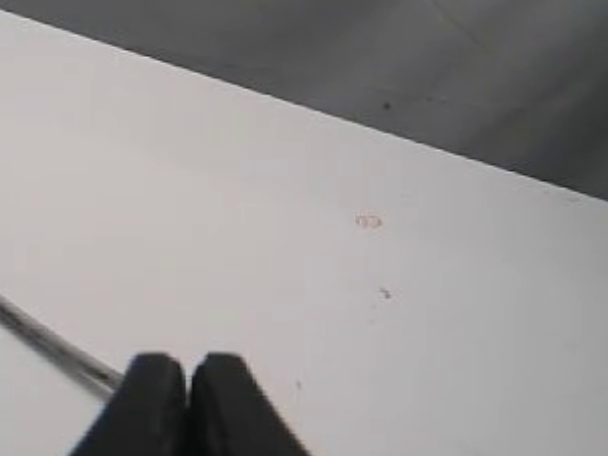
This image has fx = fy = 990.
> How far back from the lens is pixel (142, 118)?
The camera is 60.4 centimeters from pixel (142, 118).
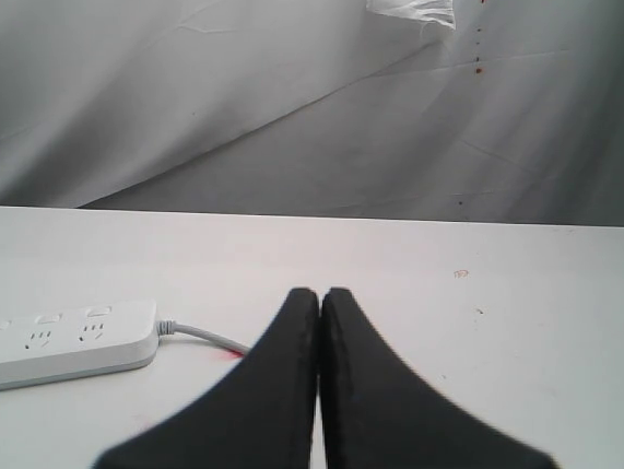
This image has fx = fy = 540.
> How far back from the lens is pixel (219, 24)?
The camera is 87.2 centimeters from pixel (219, 24).
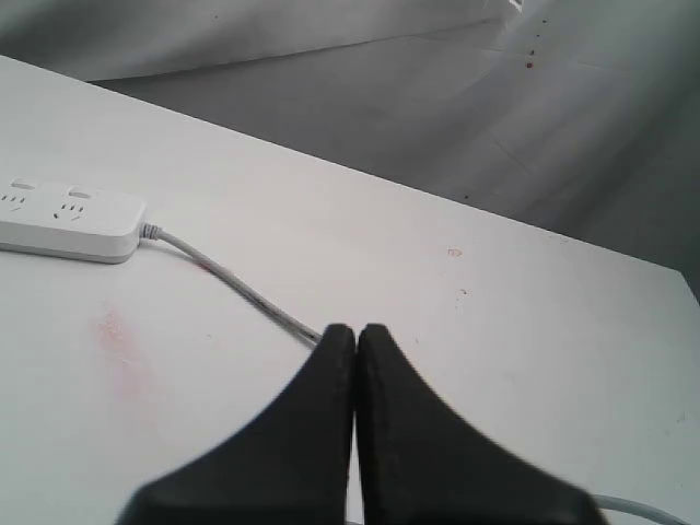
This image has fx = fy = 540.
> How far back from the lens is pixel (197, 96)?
The camera is 96.4 centimeters from pixel (197, 96).
